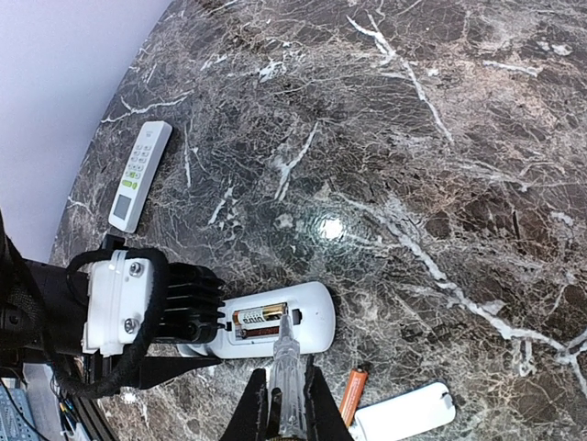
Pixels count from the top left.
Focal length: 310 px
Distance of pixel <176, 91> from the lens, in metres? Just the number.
0.375
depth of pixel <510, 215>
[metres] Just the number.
0.153
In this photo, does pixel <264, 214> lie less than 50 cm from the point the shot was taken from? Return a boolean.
True
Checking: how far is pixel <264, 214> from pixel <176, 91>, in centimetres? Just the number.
24.5
